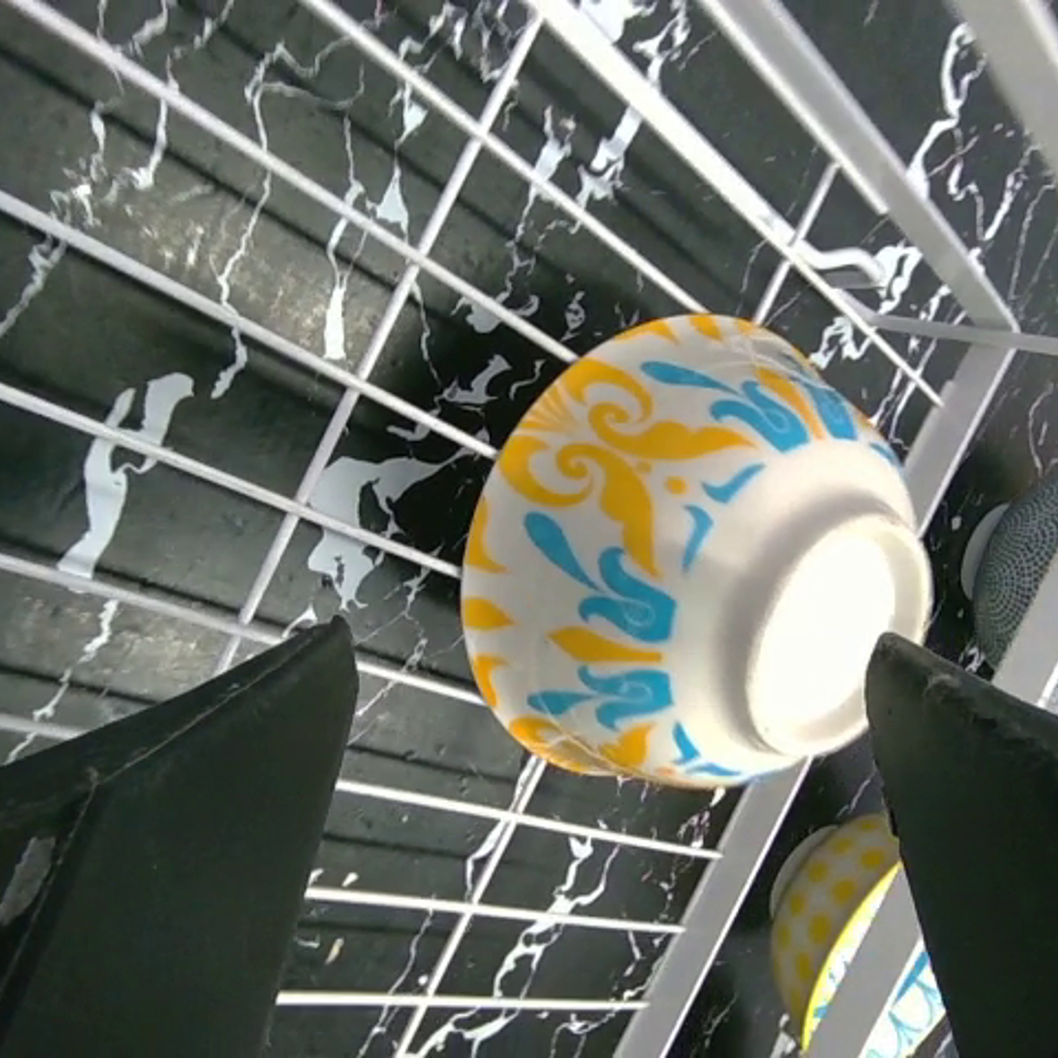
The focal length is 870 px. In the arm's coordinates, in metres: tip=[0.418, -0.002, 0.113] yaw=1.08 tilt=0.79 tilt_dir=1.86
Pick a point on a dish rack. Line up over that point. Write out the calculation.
Dish rack: pixel (1017, 34)
Spot straight below the gripper: (514, 584)
Gap right in the image ≈ 0.074 m
Gap up in the image ≈ 0.100 m
Image right, in the arm's axes = (cos(yaw), sin(yaw)) = (cos(1.08), sin(1.08)) = (0.471, 0.882)
Image up, in the arm's axes = (-sin(yaw), cos(yaw)) = (-0.882, 0.471)
Move = gap right * image right + gap up * image up = 0.074 * (0.471, 0.882) + 0.100 * (-0.882, 0.471) = (-0.053, 0.112) m
Goal = tip + move = (0.418, -0.002) + (-0.053, 0.112) = (0.365, 0.110) m
Distance to move = sqrt((-0.053)^2 + 0.112^2) = 0.124 m
Lined up before moving (within 0.02 m)? 0.124 >= 0.02, so no
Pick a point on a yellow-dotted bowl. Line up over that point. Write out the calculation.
Yellow-dotted bowl: pixel (832, 887)
Spot straight below the gripper: (514, 584)
Gap right in the image ≈ 0.142 m
Gap up in the image ≈ -0.169 m
Image right, in the arm's axes = (cos(yaw), sin(yaw)) = (cos(1.08), sin(1.08)) = (0.471, 0.882)
Image up, in the arm's axes = (-sin(yaw), cos(yaw)) = (-0.882, 0.471)
Move = gap right * image right + gap up * image up = 0.142 * (0.471, 0.882) + (-0.169) * (-0.882, 0.471) = (0.216, 0.046) m
Goal = tip + move = (0.418, -0.002) + (0.216, 0.046) = (0.634, 0.044) m
Distance to move = sqrt(0.216^2 + 0.046^2) = 0.221 m
Lined up before moving (within 0.02 m)? 0.221 >= 0.02, so no
